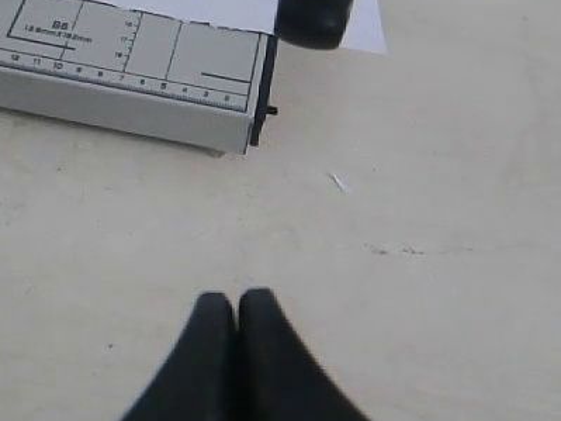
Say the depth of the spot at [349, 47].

40.3 centimetres

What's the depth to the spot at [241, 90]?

32.5 centimetres

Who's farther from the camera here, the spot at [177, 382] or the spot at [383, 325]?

The spot at [383, 325]

